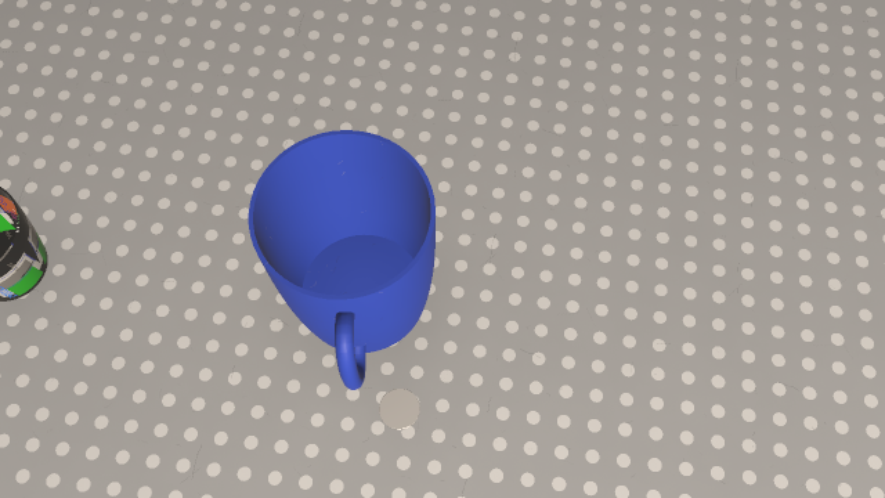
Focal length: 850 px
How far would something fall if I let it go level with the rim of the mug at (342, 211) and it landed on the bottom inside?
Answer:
Roughly 0.121 m.
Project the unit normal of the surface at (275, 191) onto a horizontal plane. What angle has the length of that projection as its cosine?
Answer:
Roughly 0 degrees.
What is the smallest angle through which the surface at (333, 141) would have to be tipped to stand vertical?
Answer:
Roughly 1 degree.
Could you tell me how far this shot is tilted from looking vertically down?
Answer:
Roughly 23 degrees.
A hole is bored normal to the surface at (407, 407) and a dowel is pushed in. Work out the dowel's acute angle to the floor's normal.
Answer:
Roughly 0 degrees.
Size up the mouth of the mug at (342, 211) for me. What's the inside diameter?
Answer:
Roughly 0.093 m.
